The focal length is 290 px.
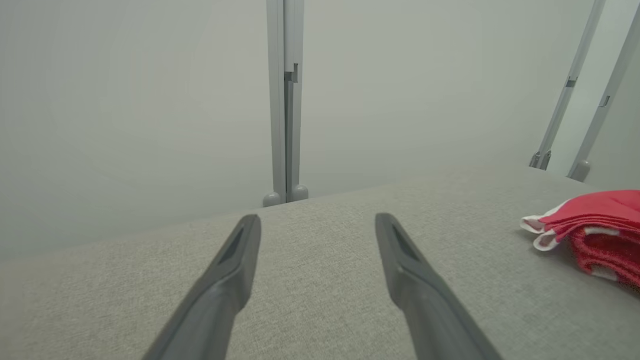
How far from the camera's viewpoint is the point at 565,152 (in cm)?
103.2

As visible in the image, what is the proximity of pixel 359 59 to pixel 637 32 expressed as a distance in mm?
955

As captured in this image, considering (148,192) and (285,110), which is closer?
(148,192)

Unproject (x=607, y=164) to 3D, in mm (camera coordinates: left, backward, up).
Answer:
(-1035, -999, 58)

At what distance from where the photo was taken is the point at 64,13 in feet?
1.31

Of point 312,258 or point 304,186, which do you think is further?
point 304,186

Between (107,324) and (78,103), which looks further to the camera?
(78,103)

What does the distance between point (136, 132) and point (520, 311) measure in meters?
0.56

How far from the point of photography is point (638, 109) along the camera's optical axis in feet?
2.91

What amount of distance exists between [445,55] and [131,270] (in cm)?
78.0

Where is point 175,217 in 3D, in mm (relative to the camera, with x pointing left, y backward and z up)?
(284, -572, -75)

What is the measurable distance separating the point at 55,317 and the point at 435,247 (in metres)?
0.29

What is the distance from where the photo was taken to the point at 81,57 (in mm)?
424

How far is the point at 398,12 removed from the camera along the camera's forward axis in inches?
24.81

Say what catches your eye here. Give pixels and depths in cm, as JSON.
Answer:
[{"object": "garment", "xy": [627, 235], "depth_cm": 21.3}]

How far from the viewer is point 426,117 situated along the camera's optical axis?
782 millimetres

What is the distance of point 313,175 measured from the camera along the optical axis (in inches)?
27.59

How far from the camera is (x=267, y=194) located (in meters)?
0.65
